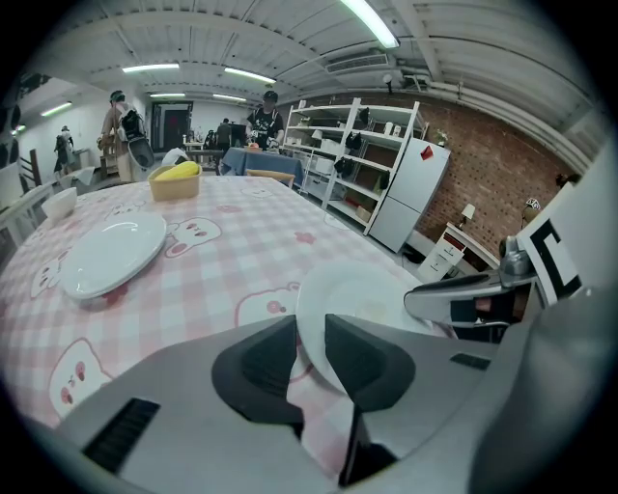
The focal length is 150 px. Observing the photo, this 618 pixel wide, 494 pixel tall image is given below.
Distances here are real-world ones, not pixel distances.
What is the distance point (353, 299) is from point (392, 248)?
2.438m

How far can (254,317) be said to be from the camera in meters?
0.113

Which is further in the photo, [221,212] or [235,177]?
[235,177]

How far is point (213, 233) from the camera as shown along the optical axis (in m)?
0.188

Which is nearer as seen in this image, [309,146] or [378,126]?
[378,126]

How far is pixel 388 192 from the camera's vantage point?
2037mm

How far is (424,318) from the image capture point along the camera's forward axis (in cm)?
12.5

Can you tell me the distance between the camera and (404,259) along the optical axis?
6.780 feet

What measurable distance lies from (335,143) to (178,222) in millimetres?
3295

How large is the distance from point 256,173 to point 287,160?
0.573 meters

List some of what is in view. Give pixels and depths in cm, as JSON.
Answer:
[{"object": "plate", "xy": [373, 289], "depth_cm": 15.2}]

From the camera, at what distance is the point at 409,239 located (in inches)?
87.61

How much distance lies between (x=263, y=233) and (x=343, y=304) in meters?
0.154

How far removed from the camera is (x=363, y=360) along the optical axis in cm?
6.2

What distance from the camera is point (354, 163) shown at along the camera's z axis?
2.609 metres

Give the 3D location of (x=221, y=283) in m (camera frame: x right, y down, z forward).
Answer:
(-0.086, 0.037, 0.131)

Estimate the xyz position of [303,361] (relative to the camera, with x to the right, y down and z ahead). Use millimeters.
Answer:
(-3, 94, 101)

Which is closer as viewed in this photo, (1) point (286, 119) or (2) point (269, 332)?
(2) point (269, 332)
